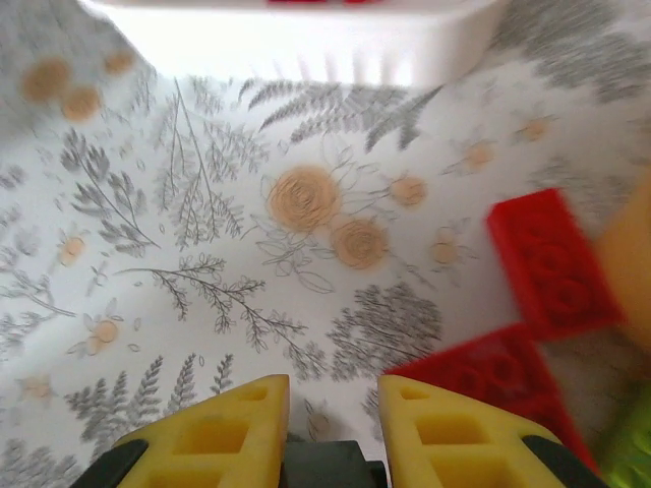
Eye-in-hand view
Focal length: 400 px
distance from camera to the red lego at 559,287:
7 inches
